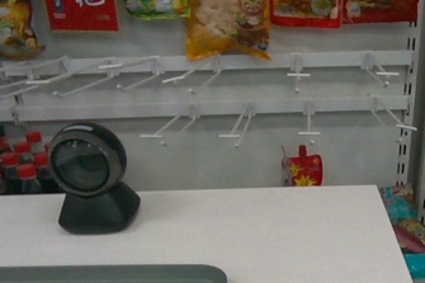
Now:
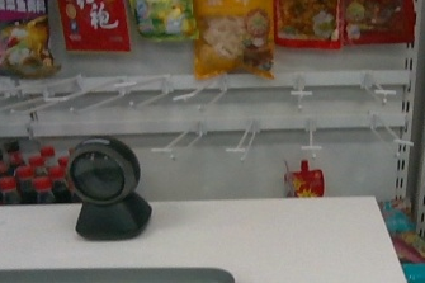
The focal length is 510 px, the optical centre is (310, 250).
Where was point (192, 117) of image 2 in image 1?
[184, 100]
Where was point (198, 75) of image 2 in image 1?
[190, 56]
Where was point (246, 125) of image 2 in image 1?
[241, 108]
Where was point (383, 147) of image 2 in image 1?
[384, 132]
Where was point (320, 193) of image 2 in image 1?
[318, 180]
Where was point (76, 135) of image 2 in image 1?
[64, 119]
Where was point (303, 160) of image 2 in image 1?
[301, 145]
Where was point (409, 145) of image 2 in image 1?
[411, 129]
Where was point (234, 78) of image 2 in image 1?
[228, 58]
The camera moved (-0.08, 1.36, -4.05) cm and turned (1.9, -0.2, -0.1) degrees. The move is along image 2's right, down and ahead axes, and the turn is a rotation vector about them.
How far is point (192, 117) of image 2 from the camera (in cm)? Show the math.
Match in image 1: (184, 100)
Lens distortion: small
Without the rotation = (184, 100) rotated by (-1.9, 0.2, 0.1) degrees = (187, 118)
Parallax in x = 187 − 192 = -5 px, too small to triangulate
Depth by eye ≈ 118.6 cm
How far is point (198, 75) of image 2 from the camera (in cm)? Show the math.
Match in image 1: (190, 56)
Lens distortion: small
Without the rotation = (190, 56) rotated by (-1.9, 0.2, 0.1) degrees = (194, 75)
Parallax in x = 194 − 198 = -4 px, too small to triangulate
Depth by eye ≈ 112.6 cm
